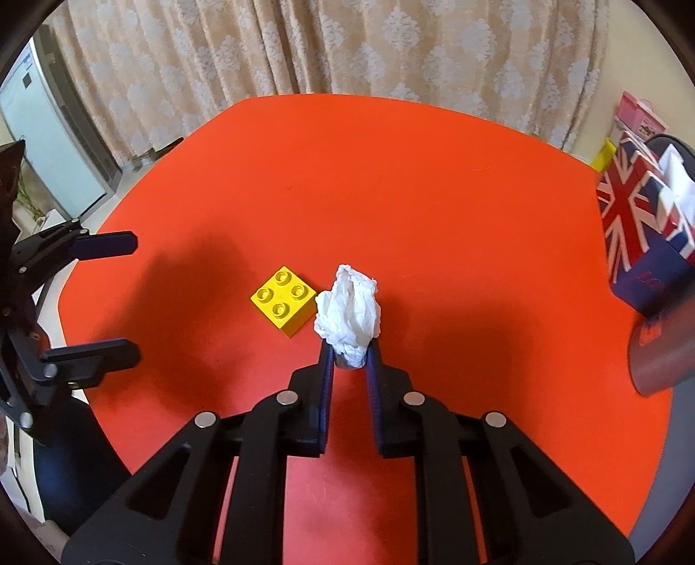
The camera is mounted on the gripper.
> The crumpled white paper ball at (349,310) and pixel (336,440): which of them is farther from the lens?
pixel (336,440)
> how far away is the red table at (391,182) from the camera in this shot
9.0 in
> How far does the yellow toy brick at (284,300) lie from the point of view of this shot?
6.2 in
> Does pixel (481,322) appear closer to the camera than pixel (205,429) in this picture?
no
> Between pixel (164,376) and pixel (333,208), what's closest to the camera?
pixel (164,376)
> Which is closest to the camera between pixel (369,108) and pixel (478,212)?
pixel (478,212)
